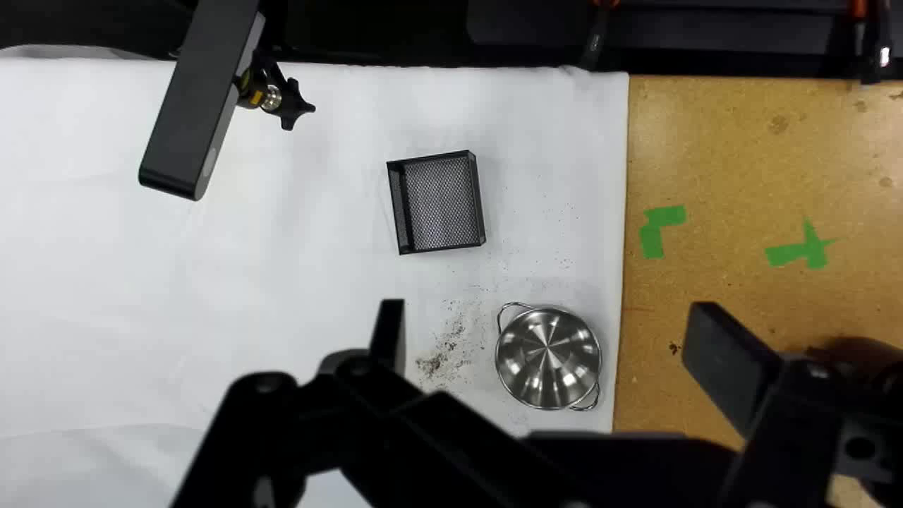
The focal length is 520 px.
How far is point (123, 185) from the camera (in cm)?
71.4
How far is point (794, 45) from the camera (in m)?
0.57
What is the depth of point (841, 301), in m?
0.59
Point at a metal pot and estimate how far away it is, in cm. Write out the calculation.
Pixel: (547, 359)
Endpoints: (495, 354), (601, 360)
Apparent size = sqrt((601 - 495)**2 + (360 - 354)**2) = 106 px
True size ~ 12.7 cm
Depth = focal length * true size / apparent size = 520 * 12.7 / 106 = 62.3 cm
